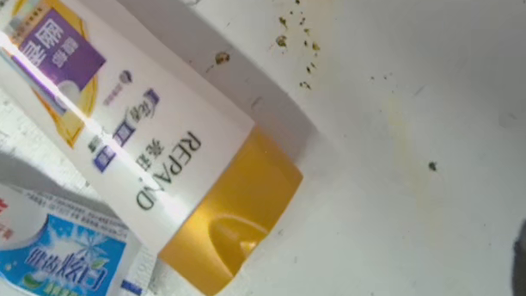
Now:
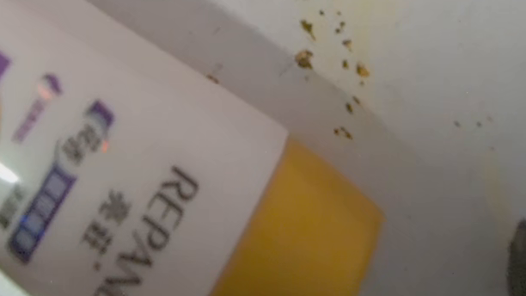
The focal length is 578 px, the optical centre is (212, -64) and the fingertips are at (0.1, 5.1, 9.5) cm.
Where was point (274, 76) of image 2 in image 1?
[263, 52]
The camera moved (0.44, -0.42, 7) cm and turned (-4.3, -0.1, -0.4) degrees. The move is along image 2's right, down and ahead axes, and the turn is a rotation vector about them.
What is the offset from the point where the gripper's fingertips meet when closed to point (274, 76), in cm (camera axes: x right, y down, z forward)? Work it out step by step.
Same point in image 1: (263, 52)
Lens distortion: small
Corrected for the turn = (263, 52) rotated by (4.3, 0.1, 0.4) degrees = (263, 8)
Disparity in y = 8 − 76 = -68 px
Pixels from centre = 8 − (-64) = 72 px
Depth = (focal length × move down − pixels from centre × move ahead) / disparity = (578 × (-0.42) − 72 × 7) / (-68) = (-242.76 − 504) / (-68) = -746.76 / (-68) = 11.0 cm
Right of the camera ≈ 1.2 cm
Down from the camera ≈ 2.5 cm
Offset = (right, down, depth) − fingertips = (1.2, 2.5, 11.0) − (0.1, 5.1, 9.5) = (1.1, -2.6, 1.5) cm
Between the fingers? no
